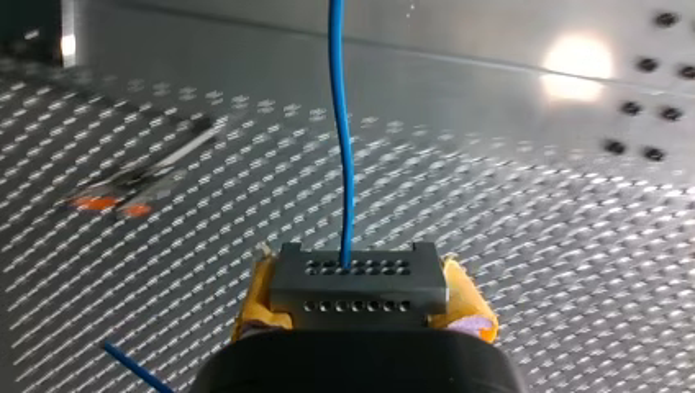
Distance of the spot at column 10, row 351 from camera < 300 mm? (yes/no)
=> no
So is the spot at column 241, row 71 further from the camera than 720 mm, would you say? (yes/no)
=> no
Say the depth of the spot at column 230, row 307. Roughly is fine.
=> It's about 441 mm away.
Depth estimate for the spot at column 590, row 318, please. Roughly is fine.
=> It's 427 mm away.
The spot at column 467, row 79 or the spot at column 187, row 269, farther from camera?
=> The spot at column 187, row 269 is the more distant one.
